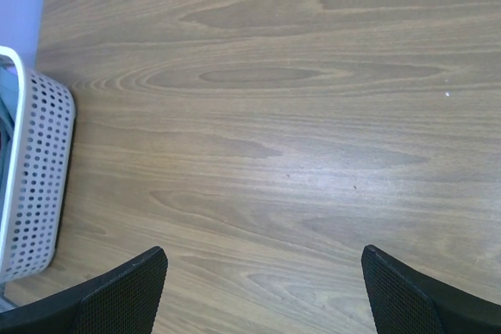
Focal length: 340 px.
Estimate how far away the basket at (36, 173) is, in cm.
49.6
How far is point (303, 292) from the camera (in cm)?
32.0
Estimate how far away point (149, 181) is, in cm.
43.3
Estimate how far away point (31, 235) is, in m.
0.487
